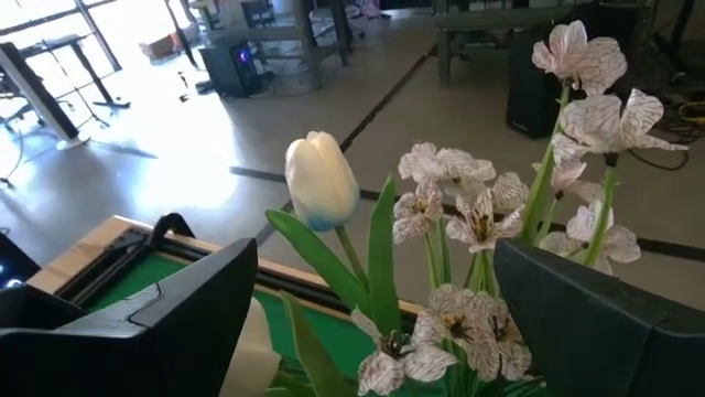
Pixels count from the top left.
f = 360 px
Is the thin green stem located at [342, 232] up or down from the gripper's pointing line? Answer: Down.
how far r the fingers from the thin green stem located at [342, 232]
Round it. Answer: Approximately 7 cm.
